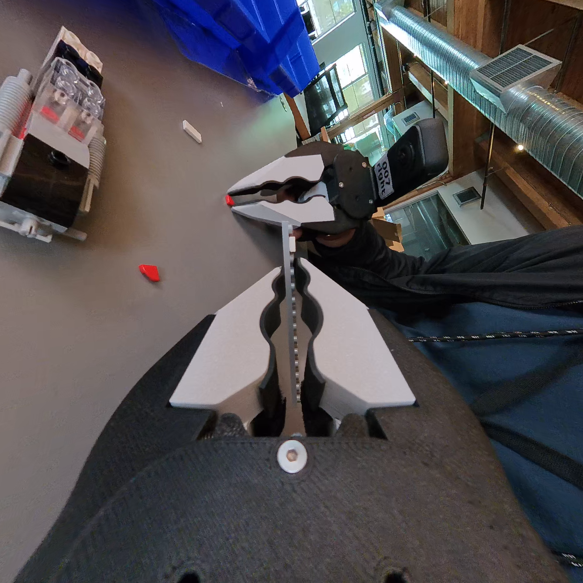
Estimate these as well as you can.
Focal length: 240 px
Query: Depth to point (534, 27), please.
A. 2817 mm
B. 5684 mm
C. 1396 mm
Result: A
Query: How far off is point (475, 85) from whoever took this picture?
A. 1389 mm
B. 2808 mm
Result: B
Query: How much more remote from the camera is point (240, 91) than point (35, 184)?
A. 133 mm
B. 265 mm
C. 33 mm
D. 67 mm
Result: B
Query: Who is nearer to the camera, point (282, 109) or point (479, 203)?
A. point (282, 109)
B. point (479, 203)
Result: A
